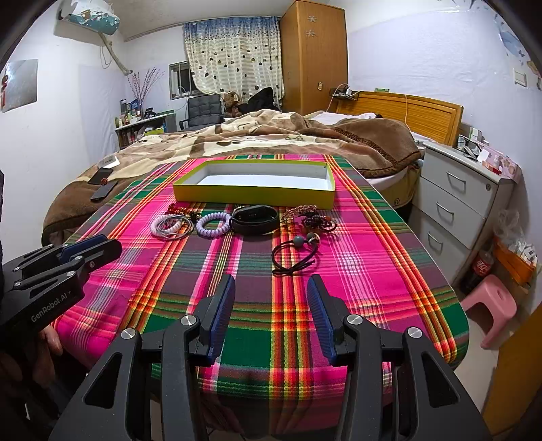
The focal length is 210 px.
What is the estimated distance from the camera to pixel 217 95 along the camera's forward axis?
2.248 m

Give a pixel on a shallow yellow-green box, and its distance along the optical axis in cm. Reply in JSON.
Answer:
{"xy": [254, 195], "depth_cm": 32.6}

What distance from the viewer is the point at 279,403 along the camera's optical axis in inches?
4.22

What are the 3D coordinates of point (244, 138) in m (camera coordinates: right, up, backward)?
(-0.144, 0.499, -1.093)

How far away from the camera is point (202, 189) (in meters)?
0.335

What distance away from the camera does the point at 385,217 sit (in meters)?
0.296

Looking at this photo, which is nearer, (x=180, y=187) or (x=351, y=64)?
(x=180, y=187)

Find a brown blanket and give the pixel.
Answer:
(271, 135)

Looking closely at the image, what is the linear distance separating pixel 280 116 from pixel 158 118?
5.341ft

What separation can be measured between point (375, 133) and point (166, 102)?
2.661 meters

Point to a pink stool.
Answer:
[491,305]

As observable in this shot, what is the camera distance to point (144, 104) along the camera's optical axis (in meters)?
2.098

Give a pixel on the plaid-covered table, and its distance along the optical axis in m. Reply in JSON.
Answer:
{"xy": [372, 271], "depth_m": 0.205}

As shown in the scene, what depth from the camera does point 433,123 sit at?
0.858 meters

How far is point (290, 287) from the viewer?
19.4 cm

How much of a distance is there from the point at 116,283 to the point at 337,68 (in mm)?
2502

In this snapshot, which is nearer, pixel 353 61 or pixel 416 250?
pixel 416 250

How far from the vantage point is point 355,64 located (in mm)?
1543

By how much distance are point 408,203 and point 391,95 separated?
988 mm

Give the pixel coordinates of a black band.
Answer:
[254,219]

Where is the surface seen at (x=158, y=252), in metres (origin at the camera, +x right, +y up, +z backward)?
(-0.144, -0.032, -0.241)

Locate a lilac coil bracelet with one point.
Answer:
(213, 225)

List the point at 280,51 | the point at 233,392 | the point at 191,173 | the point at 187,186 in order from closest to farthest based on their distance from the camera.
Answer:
the point at 233,392
the point at 187,186
the point at 191,173
the point at 280,51
